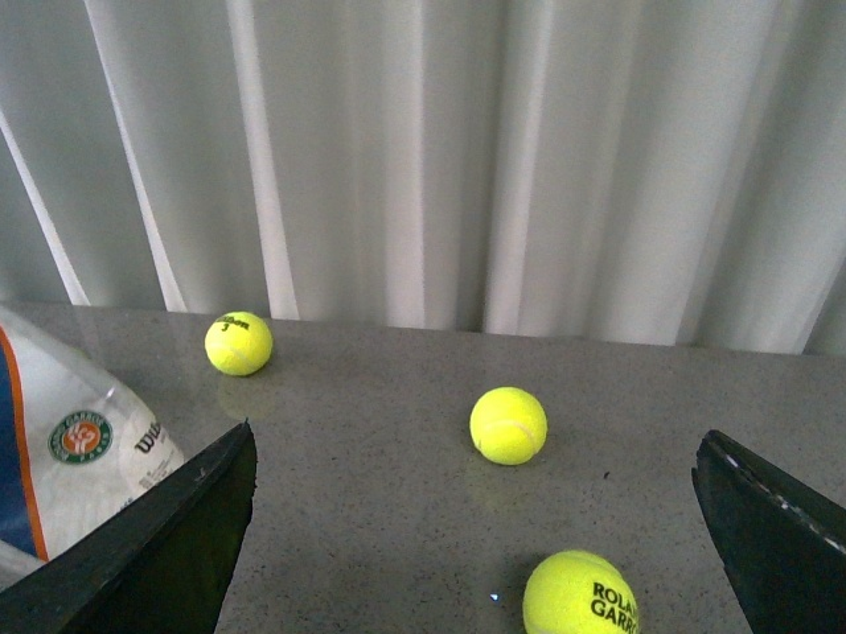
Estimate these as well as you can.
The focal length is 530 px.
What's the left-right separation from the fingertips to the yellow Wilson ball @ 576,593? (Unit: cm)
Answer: right 7.9
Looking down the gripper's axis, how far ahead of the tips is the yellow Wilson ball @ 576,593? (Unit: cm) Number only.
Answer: 10.5
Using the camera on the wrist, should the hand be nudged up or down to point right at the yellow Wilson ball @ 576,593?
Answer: down
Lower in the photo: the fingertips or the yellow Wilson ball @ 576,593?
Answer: the yellow Wilson ball @ 576,593
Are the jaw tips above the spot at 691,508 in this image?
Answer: yes
